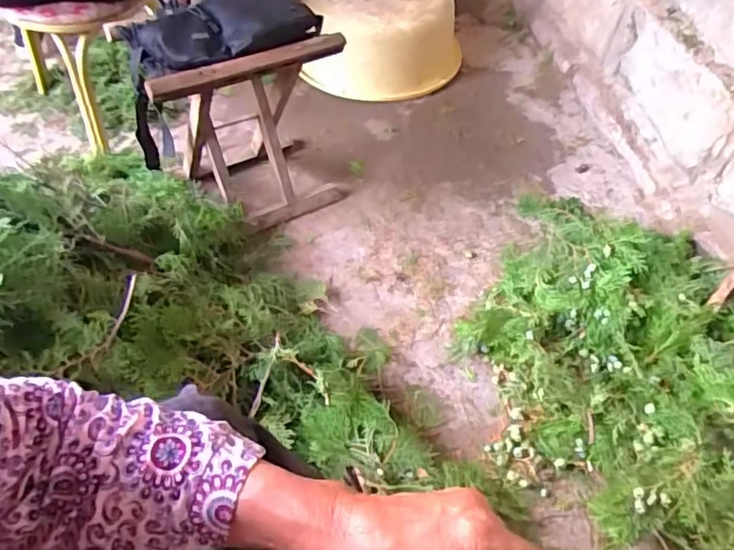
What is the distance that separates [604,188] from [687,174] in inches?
5.92

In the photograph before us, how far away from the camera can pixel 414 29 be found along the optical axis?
128.4cm

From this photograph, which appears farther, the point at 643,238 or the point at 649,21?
the point at 649,21

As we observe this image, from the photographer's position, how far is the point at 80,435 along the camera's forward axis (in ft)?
1.053

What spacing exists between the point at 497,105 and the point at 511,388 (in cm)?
75.4

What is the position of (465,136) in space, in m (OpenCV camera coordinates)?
(0.219, -0.310, 1.272)

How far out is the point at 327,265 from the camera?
1.024 m

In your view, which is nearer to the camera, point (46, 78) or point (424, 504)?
point (424, 504)

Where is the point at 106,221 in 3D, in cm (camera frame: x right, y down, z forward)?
(-39.9, -8.2, 86.0)

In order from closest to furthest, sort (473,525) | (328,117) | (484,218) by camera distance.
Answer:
(473,525), (484,218), (328,117)

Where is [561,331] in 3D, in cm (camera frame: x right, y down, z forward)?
(30.3, 8.8, 91.0)

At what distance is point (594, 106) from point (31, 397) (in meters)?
1.321

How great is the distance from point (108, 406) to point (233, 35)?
0.659 m

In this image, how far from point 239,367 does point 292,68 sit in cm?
44.4

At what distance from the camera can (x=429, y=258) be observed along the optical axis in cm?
104.5

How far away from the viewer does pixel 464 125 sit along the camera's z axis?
1289 mm

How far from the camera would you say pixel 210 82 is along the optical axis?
2.606 ft

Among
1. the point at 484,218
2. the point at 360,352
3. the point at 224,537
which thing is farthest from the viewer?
the point at 484,218

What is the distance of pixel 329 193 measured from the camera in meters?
1.108

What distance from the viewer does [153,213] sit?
2.885 feet

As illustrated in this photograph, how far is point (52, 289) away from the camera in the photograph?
658 millimetres

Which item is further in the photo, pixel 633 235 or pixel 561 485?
pixel 633 235

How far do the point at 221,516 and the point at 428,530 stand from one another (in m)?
0.112
